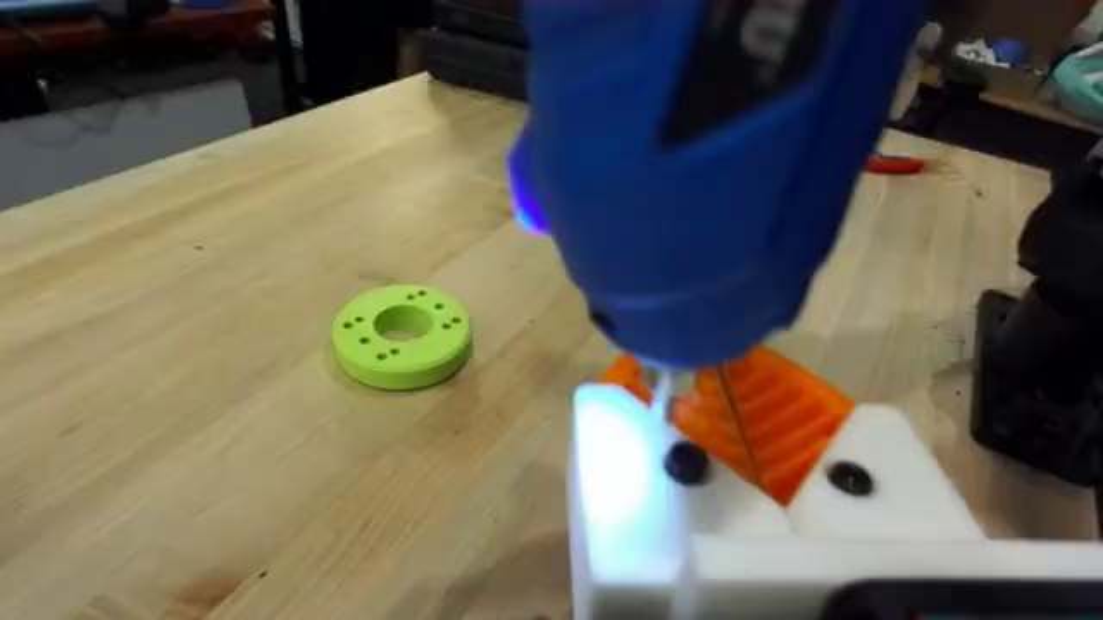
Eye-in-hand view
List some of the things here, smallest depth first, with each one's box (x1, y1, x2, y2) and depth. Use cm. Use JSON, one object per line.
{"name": "blue power screwdriver", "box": [508, 0, 927, 369], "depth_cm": 7.3}
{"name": "green round disc", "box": [331, 284, 472, 389], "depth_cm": 42.1}
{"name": "red-handled tool", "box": [867, 155, 927, 176], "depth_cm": 73.3}

